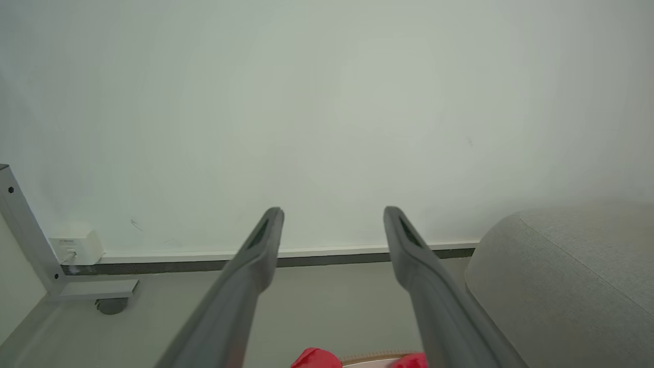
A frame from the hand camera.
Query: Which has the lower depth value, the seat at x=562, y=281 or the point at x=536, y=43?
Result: the seat at x=562, y=281
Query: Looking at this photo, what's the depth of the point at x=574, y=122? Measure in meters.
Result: roughly 0.704m
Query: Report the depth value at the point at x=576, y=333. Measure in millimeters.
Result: roughly 381mm
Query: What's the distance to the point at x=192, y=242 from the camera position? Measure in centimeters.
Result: roughly 69.5cm
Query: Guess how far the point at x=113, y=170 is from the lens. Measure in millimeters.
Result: roughly 568mm
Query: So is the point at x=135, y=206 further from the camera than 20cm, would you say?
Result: yes
